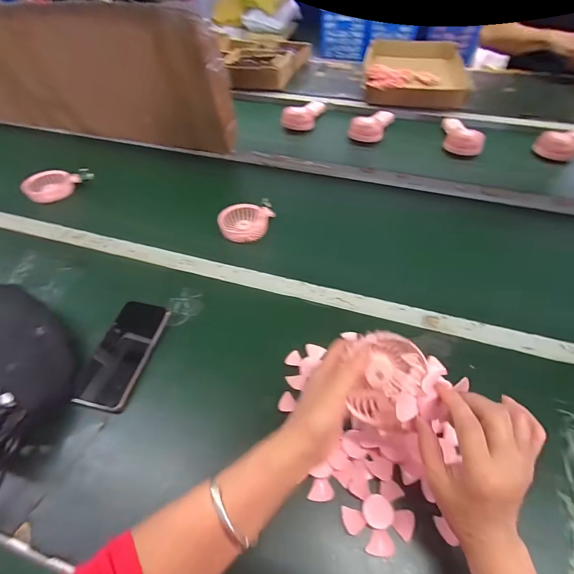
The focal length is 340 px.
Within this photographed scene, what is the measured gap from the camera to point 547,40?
40.11 inches

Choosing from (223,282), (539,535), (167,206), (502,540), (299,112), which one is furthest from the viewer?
(167,206)

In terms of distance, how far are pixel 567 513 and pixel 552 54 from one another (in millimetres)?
1279

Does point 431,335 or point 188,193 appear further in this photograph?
point 188,193

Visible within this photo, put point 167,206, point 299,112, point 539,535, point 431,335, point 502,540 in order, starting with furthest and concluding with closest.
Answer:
1. point 167,206
2. point 299,112
3. point 431,335
4. point 539,535
5. point 502,540

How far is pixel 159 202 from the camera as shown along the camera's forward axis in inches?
41.32

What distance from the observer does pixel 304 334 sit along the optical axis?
627mm

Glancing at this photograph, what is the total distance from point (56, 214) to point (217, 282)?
69.3 centimetres

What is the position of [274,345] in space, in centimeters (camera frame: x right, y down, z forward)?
(-2.3, 10.7, 63.5)

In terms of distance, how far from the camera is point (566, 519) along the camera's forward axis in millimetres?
362

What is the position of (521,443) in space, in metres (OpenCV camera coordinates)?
(0.188, 0.125, 0.276)

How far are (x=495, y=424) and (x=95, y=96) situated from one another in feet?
3.410

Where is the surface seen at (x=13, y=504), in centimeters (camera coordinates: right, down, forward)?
(-31.1, 24.7, 39.1)

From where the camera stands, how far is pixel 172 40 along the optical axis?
660mm

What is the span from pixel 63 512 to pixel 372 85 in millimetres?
1218

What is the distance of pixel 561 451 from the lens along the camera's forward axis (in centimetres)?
39.9

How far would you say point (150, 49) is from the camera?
70.8cm

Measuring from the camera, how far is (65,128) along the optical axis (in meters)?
0.912

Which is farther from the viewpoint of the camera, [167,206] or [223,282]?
[167,206]

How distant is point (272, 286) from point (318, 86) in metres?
0.916

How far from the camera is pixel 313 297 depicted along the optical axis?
562 mm

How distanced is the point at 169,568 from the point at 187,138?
0.853 meters
